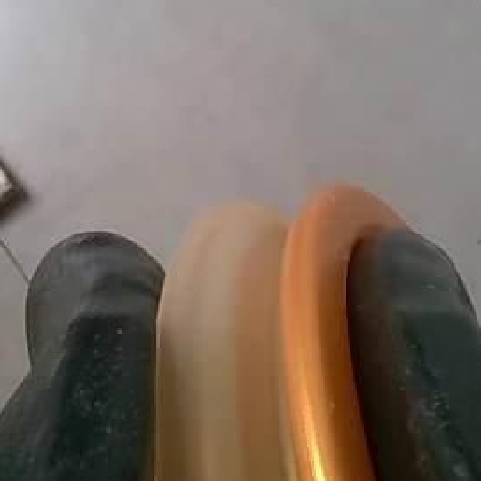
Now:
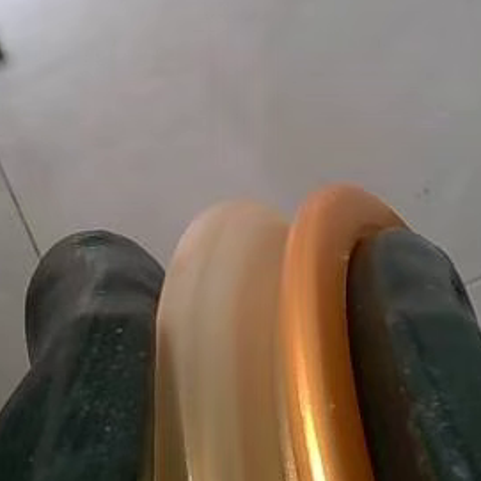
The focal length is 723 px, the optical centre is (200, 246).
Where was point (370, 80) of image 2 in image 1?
[403, 148]
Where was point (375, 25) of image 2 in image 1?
[398, 92]
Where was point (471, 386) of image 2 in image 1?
on the gripper
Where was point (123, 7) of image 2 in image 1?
[142, 122]
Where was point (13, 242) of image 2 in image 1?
hidden
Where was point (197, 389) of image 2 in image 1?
moved
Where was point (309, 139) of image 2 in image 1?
hidden
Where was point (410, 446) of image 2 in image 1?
on the gripper
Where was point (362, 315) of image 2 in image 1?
on the gripper
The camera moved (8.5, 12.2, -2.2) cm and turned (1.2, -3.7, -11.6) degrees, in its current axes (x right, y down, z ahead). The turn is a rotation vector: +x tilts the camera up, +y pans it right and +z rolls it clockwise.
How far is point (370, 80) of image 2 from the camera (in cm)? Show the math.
Same point in image 1: (403, 148)
Lens distortion: small
Corrected for the turn = (403, 148) rotated by (-1.2, 3.7, 11.6) degrees = (468, 210)
Shift in y = 210 − 80 = 130 px
Pixels from centre = 210 − 246 = -36 px
Depth = (focal length × move down − pixels from centre × move ahead) ÷ shift = (723 × 12.2 − (-36) × (-2.2)) ÷ 130 = (8820.6 − 79.2) ÷ 130 = 8741.4 ÷ 130 = 67.2 cm
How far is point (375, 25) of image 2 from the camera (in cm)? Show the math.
Same point in image 1: (398, 92)
Lens distortion: small
Corrected for the turn = (398, 92) rotated by (-1.2, 3.7, 11.6) degrees = (474, 153)
Shift in y = 153 − 25 = 128 px
Pixels from centre = 153 − 246 = -93 px
Depth = (focal length × move down − pixels from centre × move ahead) ÷ shift = (723 × 12.2 − (-93) × (-2.2)) ÷ 128 = (8820.6 − 204.6) ÷ 128 = 8616 ÷ 128 = 67.3 cm
